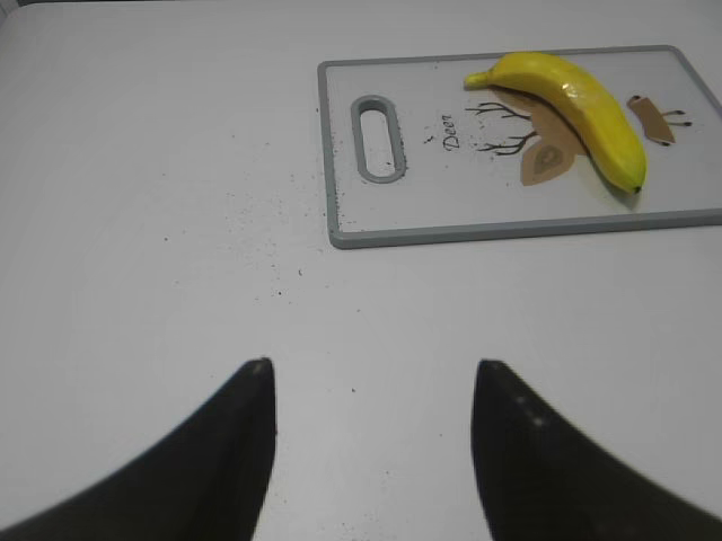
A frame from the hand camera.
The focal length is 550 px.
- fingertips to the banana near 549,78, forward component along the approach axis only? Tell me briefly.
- Approx. 39.9 cm.
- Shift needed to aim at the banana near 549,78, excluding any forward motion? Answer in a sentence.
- 15.4 cm to the right and 4.7 cm up should do it.
